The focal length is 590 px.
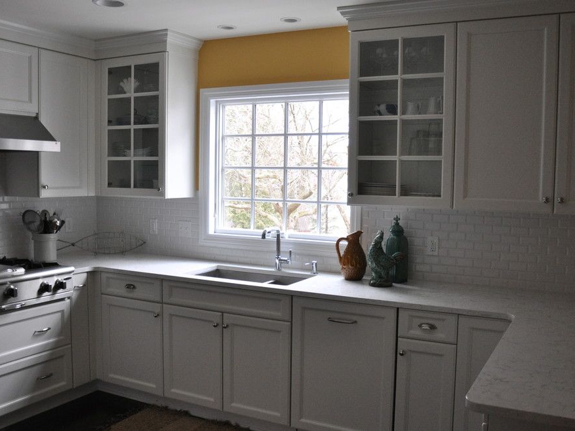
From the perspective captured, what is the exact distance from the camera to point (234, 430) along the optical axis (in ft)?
11.5

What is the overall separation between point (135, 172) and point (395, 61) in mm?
1977

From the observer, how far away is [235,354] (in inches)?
136

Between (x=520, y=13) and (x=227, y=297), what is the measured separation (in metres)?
2.18

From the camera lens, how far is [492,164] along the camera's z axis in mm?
3022

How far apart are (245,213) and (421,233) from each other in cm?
135

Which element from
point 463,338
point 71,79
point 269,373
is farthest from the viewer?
point 71,79

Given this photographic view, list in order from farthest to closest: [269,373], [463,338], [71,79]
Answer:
1. [71,79]
2. [269,373]
3. [463,338]

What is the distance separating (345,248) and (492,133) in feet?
3.74

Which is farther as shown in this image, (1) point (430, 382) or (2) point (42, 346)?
(2) point (42, 346)

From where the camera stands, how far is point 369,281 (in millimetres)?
3402

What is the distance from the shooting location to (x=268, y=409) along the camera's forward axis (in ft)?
11.0

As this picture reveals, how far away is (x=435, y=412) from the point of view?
2.91 metres

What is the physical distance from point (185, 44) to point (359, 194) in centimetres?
169

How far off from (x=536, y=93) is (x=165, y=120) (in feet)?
7.63

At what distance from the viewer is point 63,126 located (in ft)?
13.5

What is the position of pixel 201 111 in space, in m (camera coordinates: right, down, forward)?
(-0.61, -0.74, 4.23)

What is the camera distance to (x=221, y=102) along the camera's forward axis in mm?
4223

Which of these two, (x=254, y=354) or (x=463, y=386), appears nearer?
(x=463, y=386)

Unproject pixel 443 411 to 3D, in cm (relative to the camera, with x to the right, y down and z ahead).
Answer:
(77, 96, 289)

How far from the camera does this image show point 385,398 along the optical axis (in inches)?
119

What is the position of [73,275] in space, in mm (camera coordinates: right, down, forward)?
(-1352, 380, 3780)

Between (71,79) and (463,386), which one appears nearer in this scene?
(463,386)
